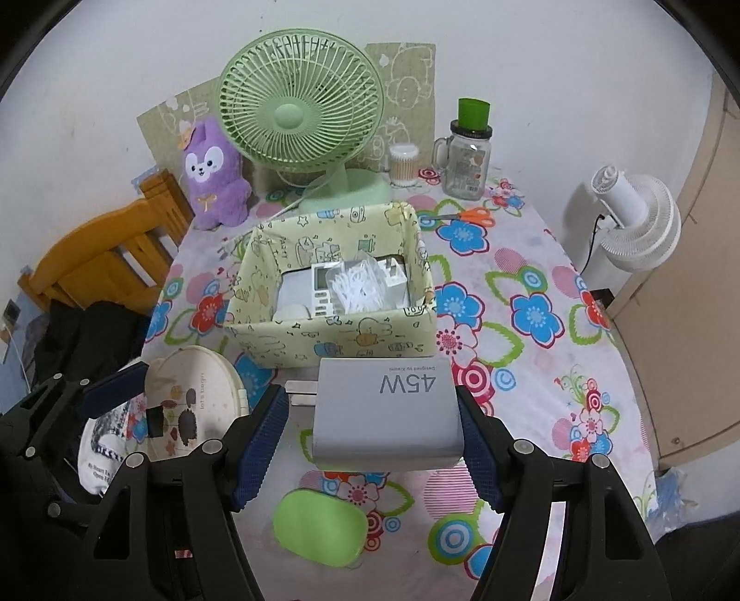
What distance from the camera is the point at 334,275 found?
1.089 ft

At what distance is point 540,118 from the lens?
1.447ft

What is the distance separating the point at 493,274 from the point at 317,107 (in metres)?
0.317

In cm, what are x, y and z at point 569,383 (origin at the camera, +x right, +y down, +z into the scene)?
(24.3, 8.1, 27.3)

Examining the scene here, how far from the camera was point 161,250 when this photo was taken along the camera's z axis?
59.9cm

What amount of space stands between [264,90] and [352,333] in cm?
29.0

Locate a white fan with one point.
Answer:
(638, 222)

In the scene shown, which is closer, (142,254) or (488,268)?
(488,268)

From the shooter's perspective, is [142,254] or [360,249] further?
[142,254]

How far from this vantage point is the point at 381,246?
14.11 inches

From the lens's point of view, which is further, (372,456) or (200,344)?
(200,344)

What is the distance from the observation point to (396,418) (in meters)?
0.102

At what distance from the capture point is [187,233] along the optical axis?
0.511 meters

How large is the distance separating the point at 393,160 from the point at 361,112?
0.209 m

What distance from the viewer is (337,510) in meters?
0.227

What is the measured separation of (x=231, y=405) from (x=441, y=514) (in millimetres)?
227

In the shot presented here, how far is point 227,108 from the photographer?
25.3 centimetres

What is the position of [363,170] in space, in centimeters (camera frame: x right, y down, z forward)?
(-0.8, -29.1, 51.6)
